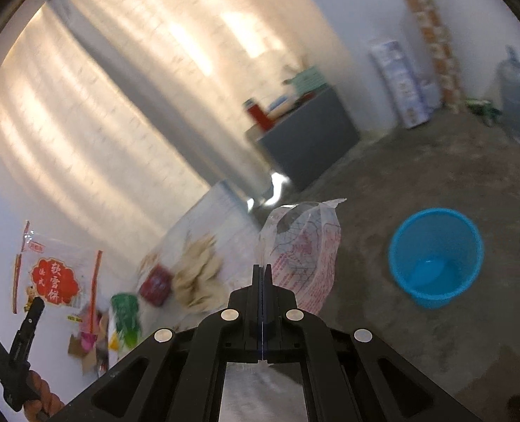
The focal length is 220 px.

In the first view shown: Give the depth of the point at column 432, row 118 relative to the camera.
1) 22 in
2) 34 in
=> 2)
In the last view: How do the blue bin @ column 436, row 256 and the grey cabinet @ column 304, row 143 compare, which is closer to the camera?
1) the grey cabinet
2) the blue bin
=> 2)
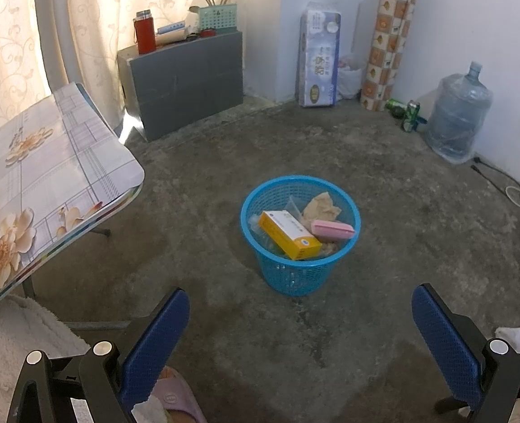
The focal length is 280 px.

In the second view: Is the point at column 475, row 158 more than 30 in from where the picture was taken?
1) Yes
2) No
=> 1)
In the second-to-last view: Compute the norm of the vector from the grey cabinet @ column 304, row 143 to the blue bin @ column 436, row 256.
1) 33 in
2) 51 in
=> 1)
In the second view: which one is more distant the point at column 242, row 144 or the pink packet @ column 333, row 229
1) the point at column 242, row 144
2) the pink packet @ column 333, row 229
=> 1)
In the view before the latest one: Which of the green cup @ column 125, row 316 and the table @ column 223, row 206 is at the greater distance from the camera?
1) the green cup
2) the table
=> 2)
